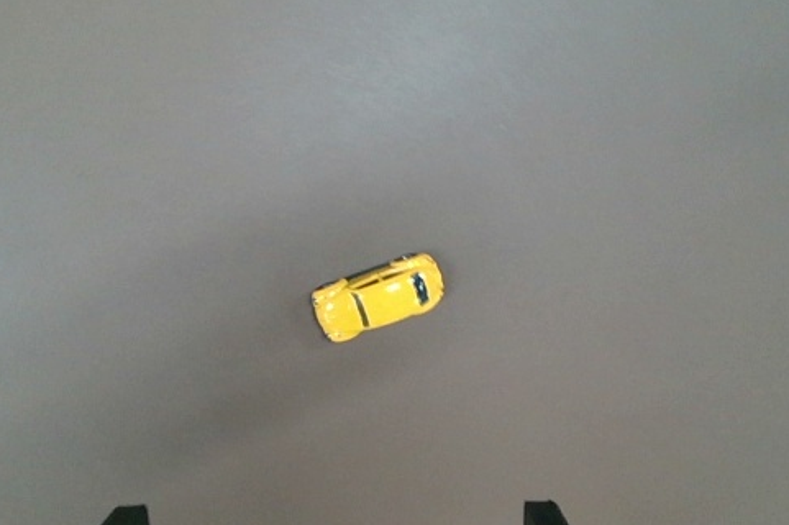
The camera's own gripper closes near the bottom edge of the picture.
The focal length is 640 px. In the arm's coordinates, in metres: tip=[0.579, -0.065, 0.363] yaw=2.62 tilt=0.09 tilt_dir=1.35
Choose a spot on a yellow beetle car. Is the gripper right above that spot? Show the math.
Yellow beetle car: at (386, 294)
Going straight down, the gripper lands at: (351, 263)
Error right in the picture ≈ 0.027 m
Error up in the picture ≈ -0.020 m
Picture right, in the arm's axes = (cos(yaw), sin(yaw)) = (cos(2.62), sin(2.62)) = (-0.867, 0.498)
Picture up, in the arm's axes = (-sin(yaw), cos(yaw)) = (-0.498, -0.867)
Move = error right * picture right + error up * picture up = 0.027 * (-0.867, 0.498) + (-0.020) * (-0.498, -0.867) = (-0.013, 0.031) m
Target = tip + move = (0.579, -0.065) + (-0.013, 0.031) = (0.566, -0.034) m
Distance to move = sqrt((-0.013)^2 + 0.031^2) = 0.034 m
Lined up (within 0.02 m)? 0.034 >= 0.02, so no
